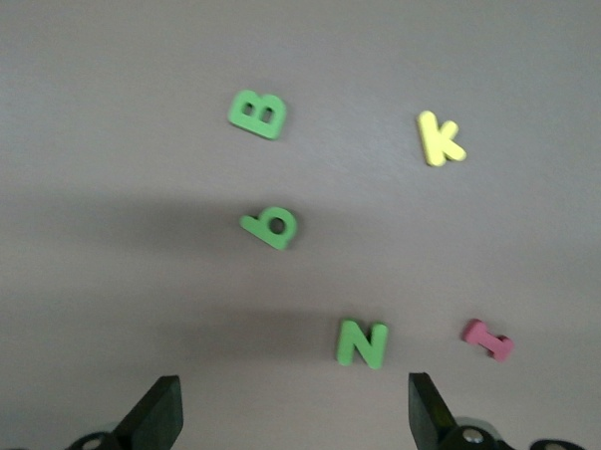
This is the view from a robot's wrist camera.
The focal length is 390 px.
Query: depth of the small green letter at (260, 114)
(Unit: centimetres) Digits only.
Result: 23
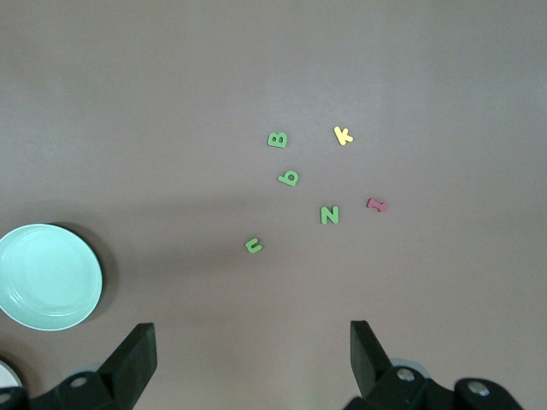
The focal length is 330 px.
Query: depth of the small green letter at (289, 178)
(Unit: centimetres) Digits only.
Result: 58
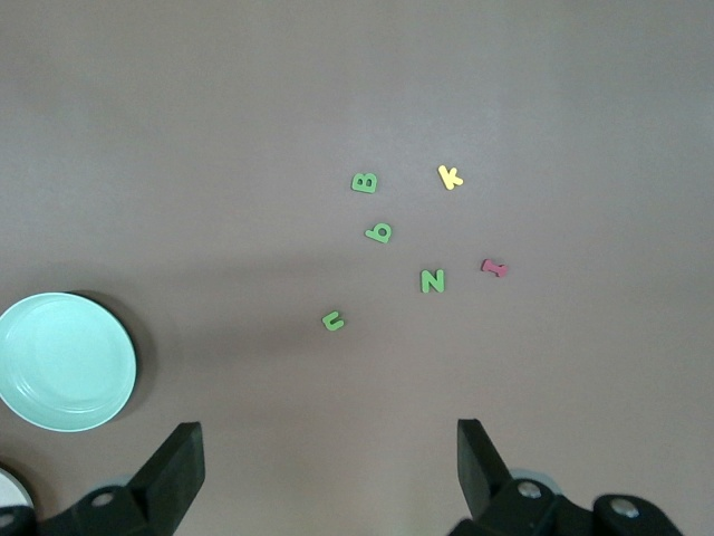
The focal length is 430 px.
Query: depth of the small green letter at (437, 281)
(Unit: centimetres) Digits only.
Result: 59
